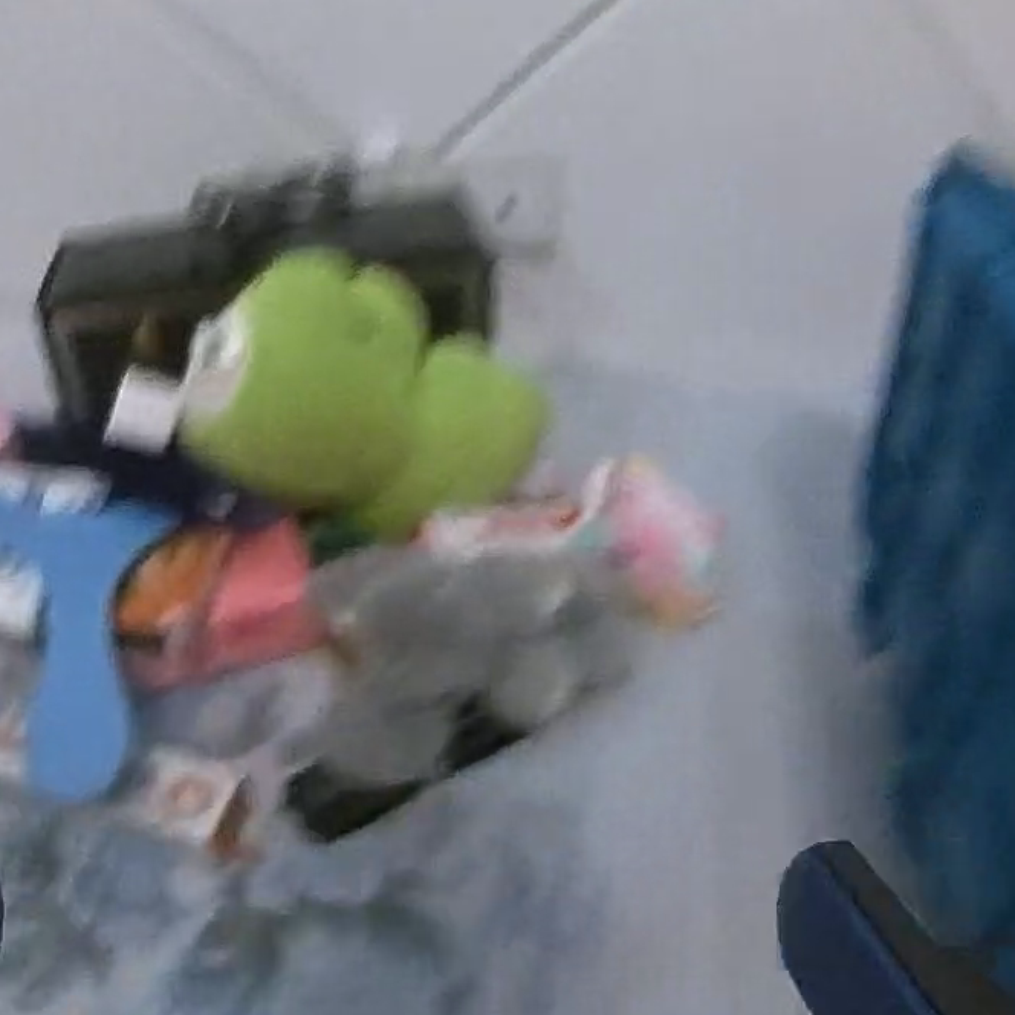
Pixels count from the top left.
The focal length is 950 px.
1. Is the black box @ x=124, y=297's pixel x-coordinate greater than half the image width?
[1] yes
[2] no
[2] no
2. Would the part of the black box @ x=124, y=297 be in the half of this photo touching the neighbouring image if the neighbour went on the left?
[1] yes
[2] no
[1] yes
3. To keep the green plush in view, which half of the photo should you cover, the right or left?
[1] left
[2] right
[2] right
